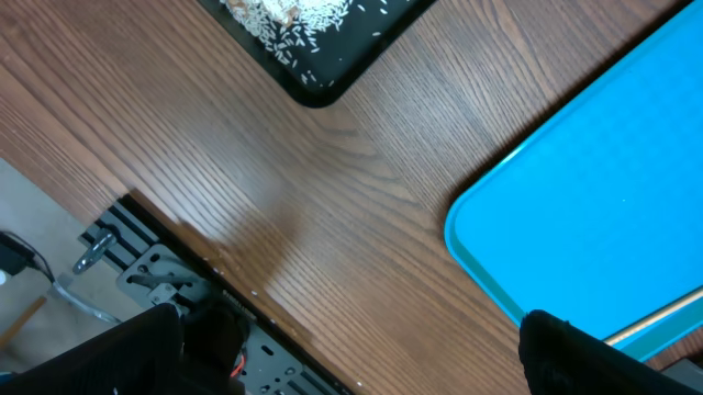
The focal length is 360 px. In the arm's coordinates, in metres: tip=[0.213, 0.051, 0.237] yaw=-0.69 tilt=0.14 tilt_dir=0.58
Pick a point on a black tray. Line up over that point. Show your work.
Black tray: pixel (349, 47)
Spot straight below the gripper: (341, 150)
Offset right in the image ≈ 0.006 m
Offset up in the image ≈ 0.090 m
Image right, in the arm's axes = (cos(yaw), sin(yaw)) = (cos(-0.69), sin(-0.69)) = (0.771, -0.637)
Image up, in the arm's axes = (-sin(yaw), cos(yaw)) = (0.637, 0.771)
Move = offset right × image right + offset up × image up = 0.006 × (0.771, -0.637) + 0.090 × (0.637, 0.771) = (0.062, 0.066) m
New position = tip + move = (0.213, 0.051) + (0.062, 0.066) = (0.275, 0.117) m
Distance to move = √(0.062² + 0.066²) = 0.091 m
Lined up before moving (within 0.02 m)? 0.091 ≥ 0.02, so no
